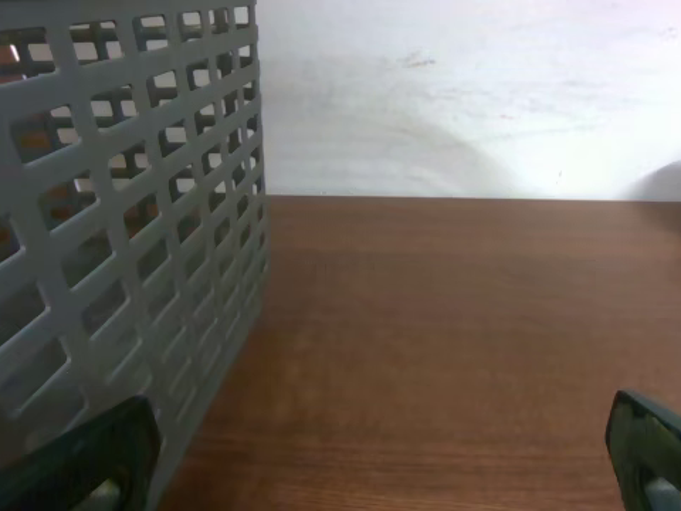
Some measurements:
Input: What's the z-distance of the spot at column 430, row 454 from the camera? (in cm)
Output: Approx. 28.2 centimetres.
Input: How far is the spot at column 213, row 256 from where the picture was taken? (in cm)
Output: Approx. 29.2 centimetres.
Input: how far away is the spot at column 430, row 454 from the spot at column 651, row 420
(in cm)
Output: Approx. 22.8 centimetres.
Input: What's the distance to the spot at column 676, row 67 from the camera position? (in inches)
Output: Approx. 19.2 inches.
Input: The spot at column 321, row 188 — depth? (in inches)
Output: Approx. 25.9 inches.
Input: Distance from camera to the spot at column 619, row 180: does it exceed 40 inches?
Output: No.
